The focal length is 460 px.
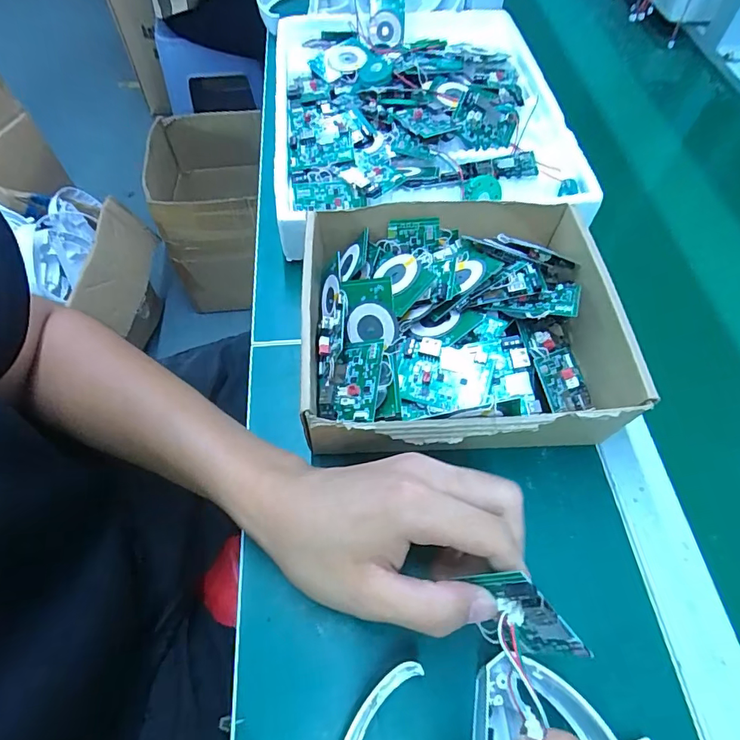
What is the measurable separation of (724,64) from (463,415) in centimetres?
72.9

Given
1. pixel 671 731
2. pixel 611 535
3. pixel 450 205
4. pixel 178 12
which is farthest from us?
pixel 178 12

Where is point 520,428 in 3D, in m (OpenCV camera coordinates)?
(0.087, 0.034, 0.267)

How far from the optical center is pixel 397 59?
476 mm

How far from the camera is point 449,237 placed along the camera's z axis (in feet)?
1.231

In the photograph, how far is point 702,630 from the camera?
0.896 ft

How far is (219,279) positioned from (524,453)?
3.280 ft

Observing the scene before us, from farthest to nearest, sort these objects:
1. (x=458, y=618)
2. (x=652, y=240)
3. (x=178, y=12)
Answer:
(x=178, y=12), (x=652, y=240), (x=458, y=618)

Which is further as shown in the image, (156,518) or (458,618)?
(156,518)

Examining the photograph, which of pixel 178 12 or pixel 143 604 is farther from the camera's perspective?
pixel 178 12

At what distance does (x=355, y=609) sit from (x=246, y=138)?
1.243 m

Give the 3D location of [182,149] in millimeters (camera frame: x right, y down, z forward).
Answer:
(-491, -577, 1204)

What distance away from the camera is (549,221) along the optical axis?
374 mm

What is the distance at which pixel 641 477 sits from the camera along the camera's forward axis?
318mm

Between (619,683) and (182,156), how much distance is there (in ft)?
4.509

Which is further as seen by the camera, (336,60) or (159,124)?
(159,124)

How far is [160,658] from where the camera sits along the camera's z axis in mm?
398

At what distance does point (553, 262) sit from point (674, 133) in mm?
612

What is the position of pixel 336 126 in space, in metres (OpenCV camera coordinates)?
(-0.031, -0.226, 0.426)

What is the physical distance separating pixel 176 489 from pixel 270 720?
0.811ft

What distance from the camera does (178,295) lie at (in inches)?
47.41

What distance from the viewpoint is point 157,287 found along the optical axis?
1184 millimetres

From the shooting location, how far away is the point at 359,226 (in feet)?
1.206
